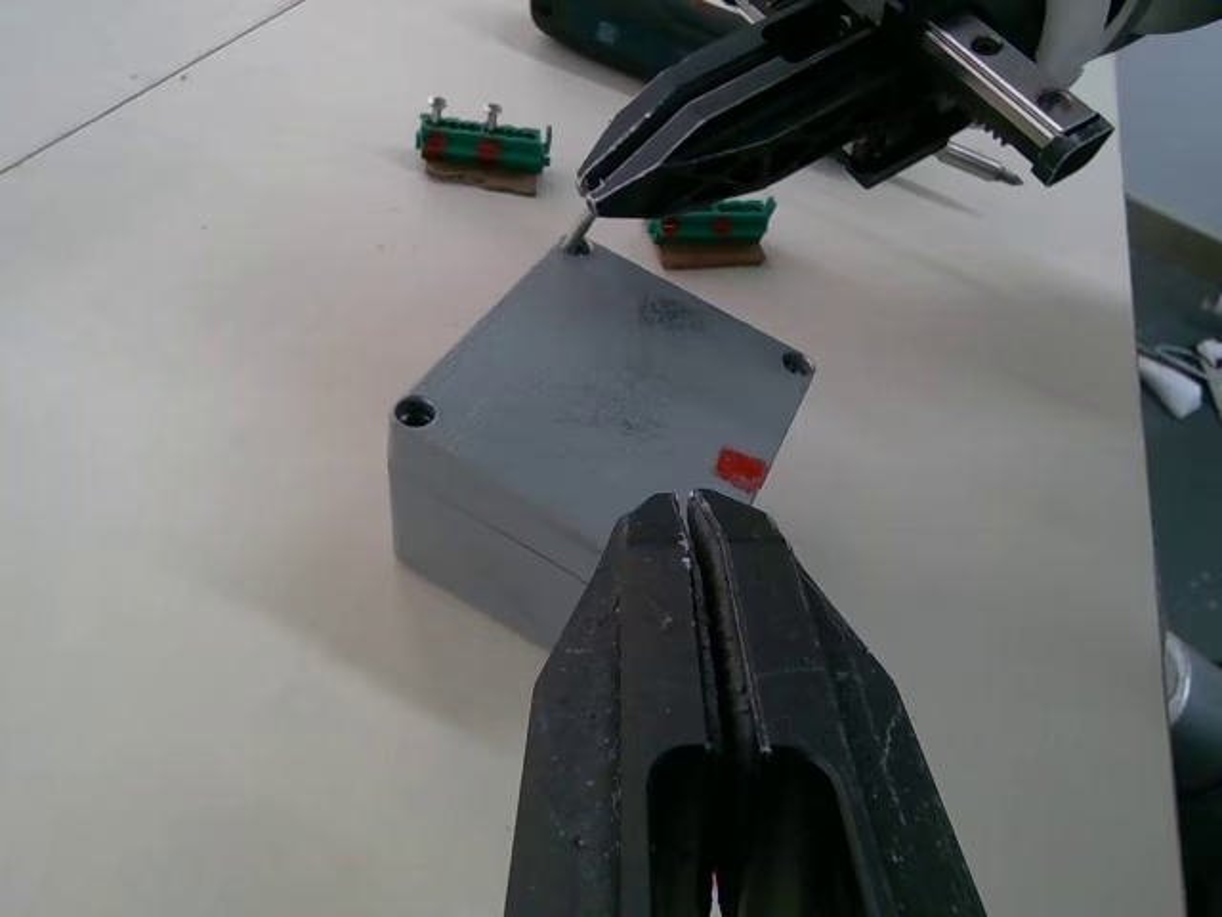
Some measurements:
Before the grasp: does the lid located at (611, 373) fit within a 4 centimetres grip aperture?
Nope.

